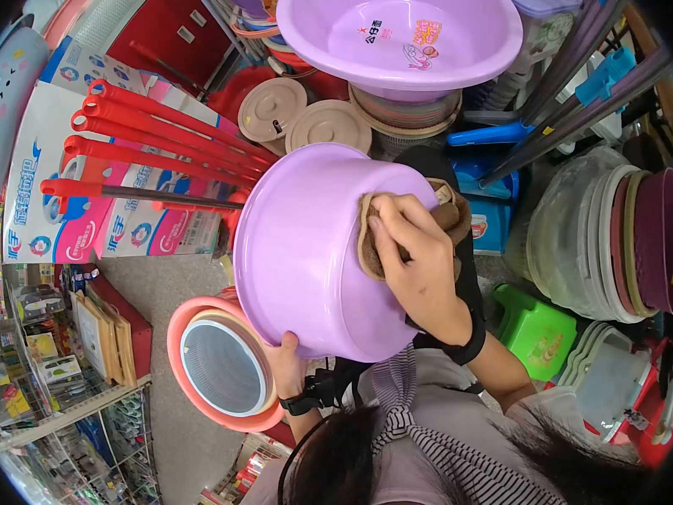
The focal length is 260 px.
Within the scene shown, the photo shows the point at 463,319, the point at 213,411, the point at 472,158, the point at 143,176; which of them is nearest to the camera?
the point at 463,319

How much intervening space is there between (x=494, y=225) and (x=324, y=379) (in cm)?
69.4

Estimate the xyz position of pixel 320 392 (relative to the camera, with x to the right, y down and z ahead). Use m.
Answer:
(-0.024, 0.220, 0.363)

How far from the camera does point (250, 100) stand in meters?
0.634

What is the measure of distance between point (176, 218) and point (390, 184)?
2.159 feet

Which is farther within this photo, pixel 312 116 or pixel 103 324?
pixel 103 324

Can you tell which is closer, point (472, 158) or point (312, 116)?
point (312, 116)

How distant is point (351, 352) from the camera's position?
254mm

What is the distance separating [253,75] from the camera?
798mm

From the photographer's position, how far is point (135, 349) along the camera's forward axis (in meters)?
0.887

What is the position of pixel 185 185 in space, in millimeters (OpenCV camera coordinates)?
(-420, -186, 611)

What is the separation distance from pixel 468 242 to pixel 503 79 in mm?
415

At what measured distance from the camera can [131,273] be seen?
1.088 metres

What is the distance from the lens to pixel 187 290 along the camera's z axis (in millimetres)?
1006

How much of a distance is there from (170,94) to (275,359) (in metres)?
0.557

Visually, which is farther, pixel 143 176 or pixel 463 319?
pixel 143 176

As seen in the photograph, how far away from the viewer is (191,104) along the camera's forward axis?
1.510 ft

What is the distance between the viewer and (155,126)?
28.1 centimetres

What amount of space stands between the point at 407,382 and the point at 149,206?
2.215 ft

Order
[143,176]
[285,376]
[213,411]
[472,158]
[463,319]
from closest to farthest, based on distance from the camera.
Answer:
[463,319] < [285,376] < [143,176] < [213,411] < [472,158]

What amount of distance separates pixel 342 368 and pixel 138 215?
0.600 metres

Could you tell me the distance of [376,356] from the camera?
28.4cm

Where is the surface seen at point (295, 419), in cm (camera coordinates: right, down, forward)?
(-6.2, 26.3, 34.0)
